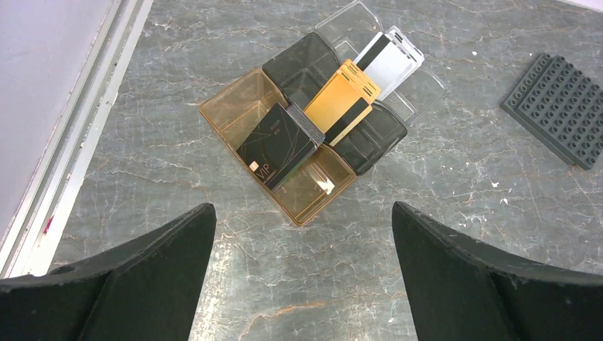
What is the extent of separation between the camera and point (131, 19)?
403 mm

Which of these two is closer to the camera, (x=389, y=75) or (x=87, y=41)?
(x=389, y=75)

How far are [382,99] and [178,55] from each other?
0.269 metres

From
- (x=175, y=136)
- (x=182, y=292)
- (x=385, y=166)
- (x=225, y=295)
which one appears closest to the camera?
(x=182, y=292)

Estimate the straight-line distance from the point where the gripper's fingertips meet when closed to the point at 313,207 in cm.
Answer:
21.9

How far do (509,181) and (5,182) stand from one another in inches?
23.88

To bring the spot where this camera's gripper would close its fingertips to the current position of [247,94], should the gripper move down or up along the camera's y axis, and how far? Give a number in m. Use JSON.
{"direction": "up", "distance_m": 0.111}

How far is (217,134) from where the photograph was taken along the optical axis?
14.71 inches

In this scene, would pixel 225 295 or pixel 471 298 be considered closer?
pixel 471 298

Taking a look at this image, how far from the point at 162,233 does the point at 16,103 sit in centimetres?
35.3

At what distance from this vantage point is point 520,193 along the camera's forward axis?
1.348 ft

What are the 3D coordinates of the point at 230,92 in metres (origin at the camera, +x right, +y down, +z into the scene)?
(-0.088, -0.091, 0.356)

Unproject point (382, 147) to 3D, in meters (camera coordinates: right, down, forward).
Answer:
(0.086, -0.027, 0.346)

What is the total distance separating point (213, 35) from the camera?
40.7 centimetres

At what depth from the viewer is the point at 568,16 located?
1.659 ft

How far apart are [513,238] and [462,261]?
1.277ft

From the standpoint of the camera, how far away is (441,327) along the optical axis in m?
0.095

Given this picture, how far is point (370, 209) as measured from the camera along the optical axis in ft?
1.235

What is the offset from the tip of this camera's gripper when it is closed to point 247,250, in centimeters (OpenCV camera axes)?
(-6.4, 7.0, 19.6)

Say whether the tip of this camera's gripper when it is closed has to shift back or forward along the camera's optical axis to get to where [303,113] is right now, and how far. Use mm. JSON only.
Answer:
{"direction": "forward", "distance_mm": 182}

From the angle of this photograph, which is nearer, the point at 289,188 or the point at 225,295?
the point at 225,295

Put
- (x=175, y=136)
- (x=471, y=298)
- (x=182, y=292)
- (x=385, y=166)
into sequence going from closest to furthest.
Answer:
(x=471, y=298), (x=182, y=292), (x=175, y=136), (x=385, y=166)

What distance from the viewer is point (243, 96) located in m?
0.369

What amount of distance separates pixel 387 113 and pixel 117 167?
1.019 feet

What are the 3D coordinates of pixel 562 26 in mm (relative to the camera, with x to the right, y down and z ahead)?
(418, -237, 498)

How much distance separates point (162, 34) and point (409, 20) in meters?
0.351

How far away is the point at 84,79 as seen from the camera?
1.259 ft
